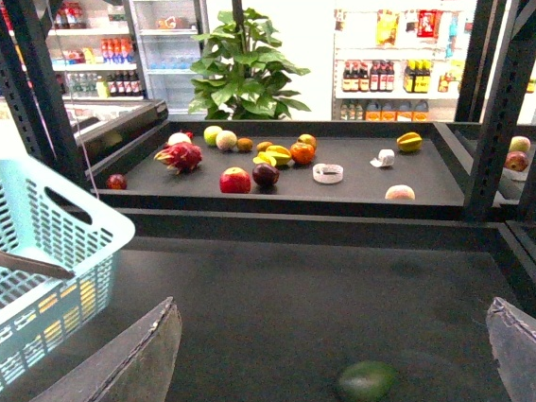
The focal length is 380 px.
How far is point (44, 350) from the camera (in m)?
0.494
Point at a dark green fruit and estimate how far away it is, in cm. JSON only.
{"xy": [367, 382], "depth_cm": 52.9}
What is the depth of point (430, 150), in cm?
139.1
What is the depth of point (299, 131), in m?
1.587
